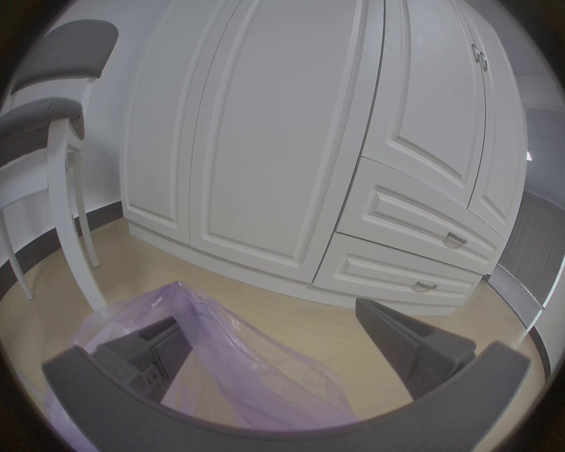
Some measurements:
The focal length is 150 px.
larger camera distance pixel [150, 266] or pixel [210, 105]	Pixel [150, 266].
larger camera distance pixel [302, 144] or pixel [258, 328]	Pixel [258, 328].
larger camera distance pixel [278, 175] or pixel [187, 242]	Pixel [187, 242].
pixel [241, 325] depth	34.7 cm.
